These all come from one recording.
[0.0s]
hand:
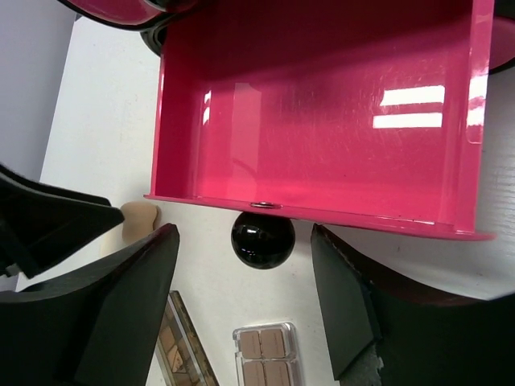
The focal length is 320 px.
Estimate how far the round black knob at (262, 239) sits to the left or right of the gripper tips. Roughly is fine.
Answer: Right 9 mm.
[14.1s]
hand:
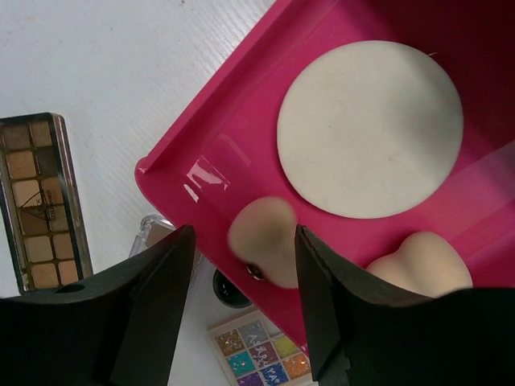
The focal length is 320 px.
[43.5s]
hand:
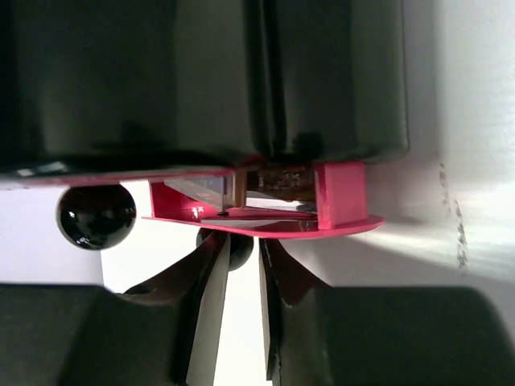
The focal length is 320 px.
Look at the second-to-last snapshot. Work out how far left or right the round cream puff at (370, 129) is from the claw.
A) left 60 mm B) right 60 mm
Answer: B
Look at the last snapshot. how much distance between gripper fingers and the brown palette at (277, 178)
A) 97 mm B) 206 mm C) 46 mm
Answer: C
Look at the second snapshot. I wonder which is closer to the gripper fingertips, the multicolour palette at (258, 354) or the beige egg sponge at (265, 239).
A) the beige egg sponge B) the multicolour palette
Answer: A
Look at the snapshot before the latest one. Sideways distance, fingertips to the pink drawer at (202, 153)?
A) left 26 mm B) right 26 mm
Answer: A
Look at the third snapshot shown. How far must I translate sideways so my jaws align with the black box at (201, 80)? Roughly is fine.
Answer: Left 5 mm.
